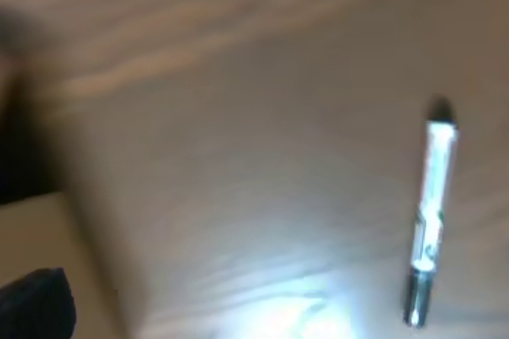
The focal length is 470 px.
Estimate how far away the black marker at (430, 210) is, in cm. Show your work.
Real size ~ 15.0 cm
Edges: (416, 328), (445, 100)
Apparent size = sqrt((445 - 416)**2 + (328 - 100)**2) = 230 px
Distance from the camera = focal length * real size / apparent size = 470 * 15.0 / 230 = 30.7 cm
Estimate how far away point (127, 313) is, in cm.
33.7
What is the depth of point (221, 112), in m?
0.319
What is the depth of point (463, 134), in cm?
30.0
